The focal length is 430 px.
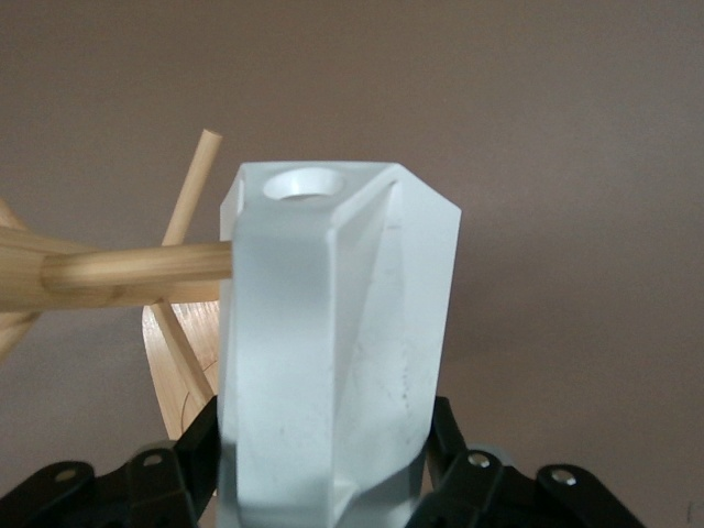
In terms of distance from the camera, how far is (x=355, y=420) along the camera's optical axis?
0.127 m

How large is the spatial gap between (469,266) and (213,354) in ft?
0.793

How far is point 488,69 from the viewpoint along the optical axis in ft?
1.360

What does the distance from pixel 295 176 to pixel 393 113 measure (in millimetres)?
309

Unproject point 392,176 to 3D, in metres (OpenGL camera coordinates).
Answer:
(0.010, 0.026, -0.119)

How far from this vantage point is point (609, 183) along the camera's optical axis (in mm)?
420

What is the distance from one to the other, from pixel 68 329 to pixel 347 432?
335 millimetres

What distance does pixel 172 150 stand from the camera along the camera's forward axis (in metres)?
0.378

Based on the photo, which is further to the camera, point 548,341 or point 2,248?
point 548,341

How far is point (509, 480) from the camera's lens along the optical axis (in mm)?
109

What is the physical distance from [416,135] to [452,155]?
0.129 ft

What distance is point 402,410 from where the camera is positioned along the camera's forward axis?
13.3cm

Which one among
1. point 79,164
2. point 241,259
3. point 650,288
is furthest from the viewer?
point 650,288

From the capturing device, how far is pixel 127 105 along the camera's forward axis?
37.6 cm

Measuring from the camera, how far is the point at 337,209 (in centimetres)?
9.9

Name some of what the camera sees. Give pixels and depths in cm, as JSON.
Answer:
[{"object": "rack peg", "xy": [143, 264], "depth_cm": 11.7}, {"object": "cup", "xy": [340, 352], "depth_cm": 10.7}]

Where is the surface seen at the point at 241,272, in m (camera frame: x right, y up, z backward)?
(-0.025, -0.001, -0.093)
